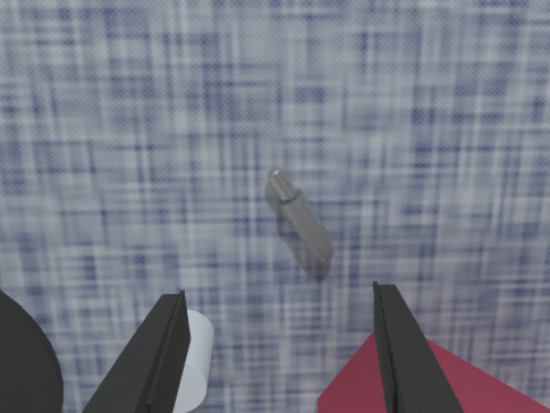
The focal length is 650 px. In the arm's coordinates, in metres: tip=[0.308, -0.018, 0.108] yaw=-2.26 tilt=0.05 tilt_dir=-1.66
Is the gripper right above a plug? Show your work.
Plug: pixel (302, 216)
Going straight down, the gripper lands at: (279, 193)
Error right in the image ≈ 0.008 m
Error up in the image ≈ -0.008 m
Image right, in the arm's axes = (cos(yaw), sin(yaw)) = (cos(-2.26), sin(-2.26)) = (-0.636, -0.772)
Image up, in the arm's axes = (-sin(yaw), cos(yaw)) = (0.772, -0.636)
Move = error right × image right + error up × image up = 0.008 × (-0.636, -0.772) + (-0.008) × (0.772, -0.636) = (-0.011, -0.001) m
New position = tip + move = (0.308, -0.018) + (-0.011, -0.001) = (0.297, -0.019) m
Distance to move = √((-0.011)² + (-0.001)²) = 0.011 m
Lined up (within 0.02 m)? 0.011 < 0.02, so yes
